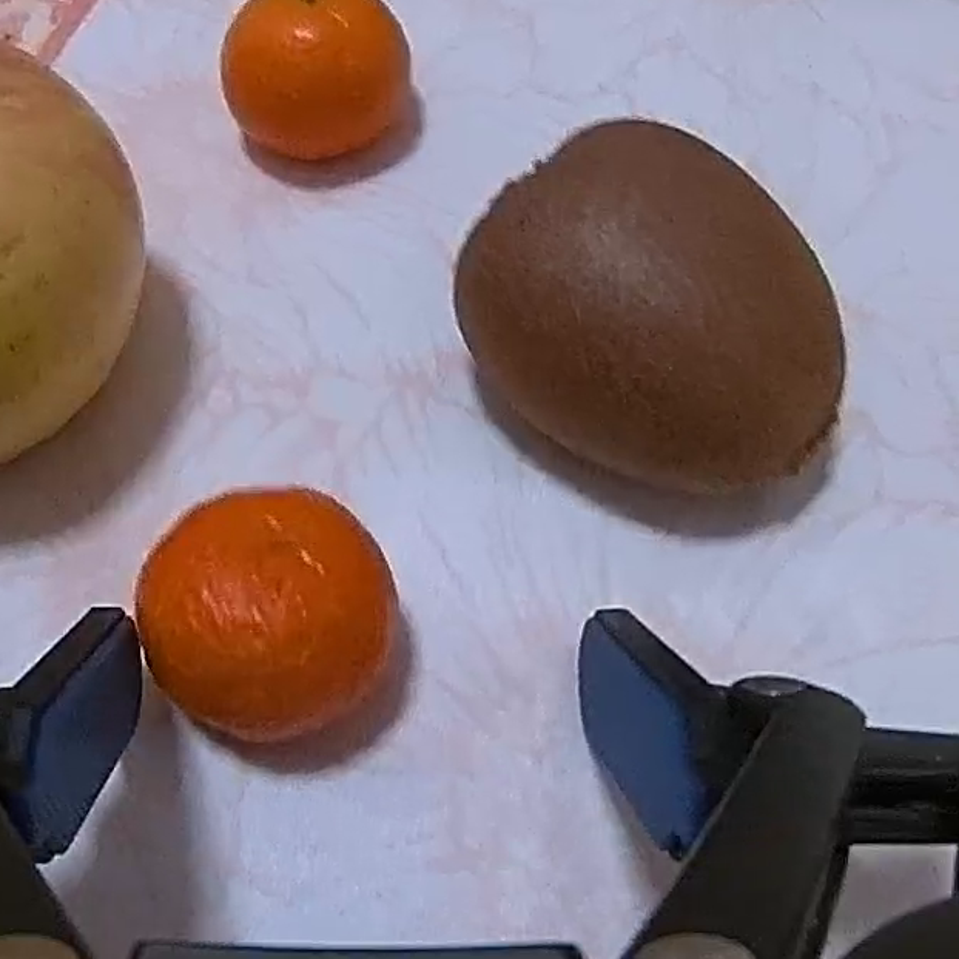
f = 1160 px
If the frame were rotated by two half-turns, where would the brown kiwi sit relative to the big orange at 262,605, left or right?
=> Right.
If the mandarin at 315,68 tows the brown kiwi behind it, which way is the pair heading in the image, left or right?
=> Left.
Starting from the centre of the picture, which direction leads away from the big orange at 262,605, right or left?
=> Right.
